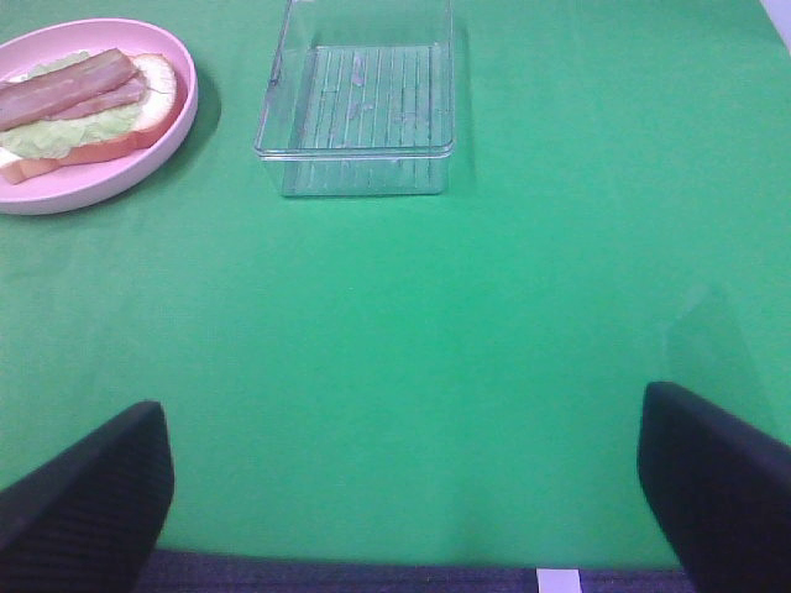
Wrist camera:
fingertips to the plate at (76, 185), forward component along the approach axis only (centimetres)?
35.2 centimetres

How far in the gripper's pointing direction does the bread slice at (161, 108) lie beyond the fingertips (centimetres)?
38.7 centimetres

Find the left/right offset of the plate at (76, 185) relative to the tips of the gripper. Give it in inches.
Left by 8.9 inches

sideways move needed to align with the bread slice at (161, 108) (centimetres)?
Left by 16.9 centimetres

